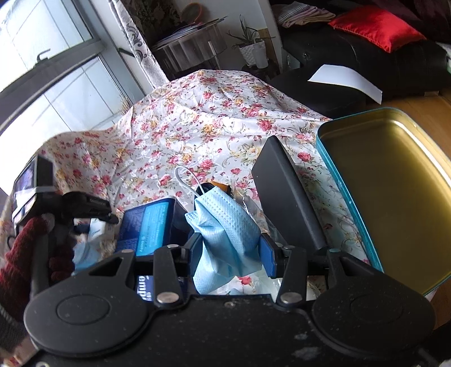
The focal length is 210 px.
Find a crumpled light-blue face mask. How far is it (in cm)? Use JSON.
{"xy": [222, 234], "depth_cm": 12.8}
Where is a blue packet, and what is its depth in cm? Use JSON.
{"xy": [149, 225], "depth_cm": 24.2}
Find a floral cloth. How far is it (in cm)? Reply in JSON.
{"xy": [211, 127], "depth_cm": 43.0}
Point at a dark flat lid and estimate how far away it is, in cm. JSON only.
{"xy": [287, 192], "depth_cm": 21.2}
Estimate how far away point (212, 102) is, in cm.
49.4
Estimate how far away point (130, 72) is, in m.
1.071
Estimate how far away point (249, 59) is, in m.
0.906
